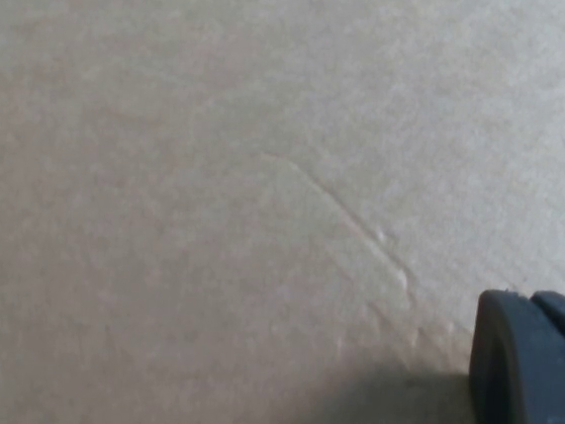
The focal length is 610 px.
Looking through the camera, pixel column 198, row 18 is about 15.5 cm away.
The actual distance between pixel column 198, row 18 and pixel column 281, row 143 is close to 4.2 cm.
Out of pixel column 281, row 143 and pixel column 487, row 367, closest to the camera is pixel column 487, row 367.
